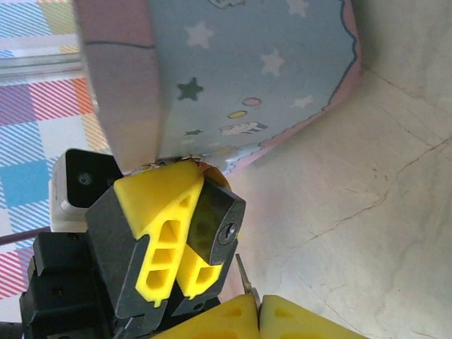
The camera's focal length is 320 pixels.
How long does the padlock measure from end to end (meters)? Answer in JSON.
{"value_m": 0.033}
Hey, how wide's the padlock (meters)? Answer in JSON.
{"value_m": 0.021}
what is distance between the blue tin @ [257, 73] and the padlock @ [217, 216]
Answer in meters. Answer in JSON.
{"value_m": 0.064}
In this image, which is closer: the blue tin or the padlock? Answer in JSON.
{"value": "blue tin"}
